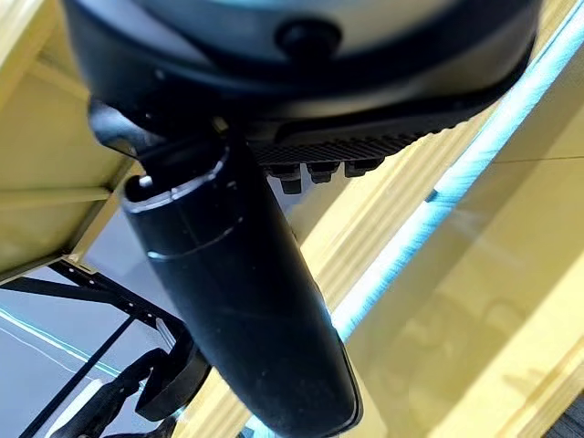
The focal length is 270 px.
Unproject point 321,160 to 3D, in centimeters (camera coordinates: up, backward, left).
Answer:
(1.9, -7.7, -0.8)

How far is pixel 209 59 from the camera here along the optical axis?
0.146ft

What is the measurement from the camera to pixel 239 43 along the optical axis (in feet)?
0.141

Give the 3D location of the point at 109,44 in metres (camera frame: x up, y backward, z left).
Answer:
(0.028, -0.042, 0.028)

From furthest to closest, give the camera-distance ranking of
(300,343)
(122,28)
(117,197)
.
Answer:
(117,197), (300,343), (122,28)

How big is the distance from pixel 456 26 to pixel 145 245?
6.6cm

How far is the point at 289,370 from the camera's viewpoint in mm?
65

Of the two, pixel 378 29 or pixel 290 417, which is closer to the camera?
pixel 378 29

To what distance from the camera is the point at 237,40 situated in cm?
4.3

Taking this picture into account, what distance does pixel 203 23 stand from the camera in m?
0.040

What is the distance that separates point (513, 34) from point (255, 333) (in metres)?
0.072

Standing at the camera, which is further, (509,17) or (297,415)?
(297,415)

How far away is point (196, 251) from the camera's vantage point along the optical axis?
0.174 ft

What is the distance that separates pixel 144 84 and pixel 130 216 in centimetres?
2.3

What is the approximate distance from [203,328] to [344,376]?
0.135 ft

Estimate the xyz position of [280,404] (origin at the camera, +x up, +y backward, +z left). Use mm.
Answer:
(-44, -68, 3)

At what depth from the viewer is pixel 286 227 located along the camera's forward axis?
0.063 m

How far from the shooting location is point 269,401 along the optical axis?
0.223 feet

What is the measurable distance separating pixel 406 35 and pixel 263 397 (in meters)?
0.080

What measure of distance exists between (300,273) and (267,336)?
16 millimetres

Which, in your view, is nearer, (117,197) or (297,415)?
(297,415)

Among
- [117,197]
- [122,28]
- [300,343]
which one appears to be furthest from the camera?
[117,197]

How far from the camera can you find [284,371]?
0.065 meters
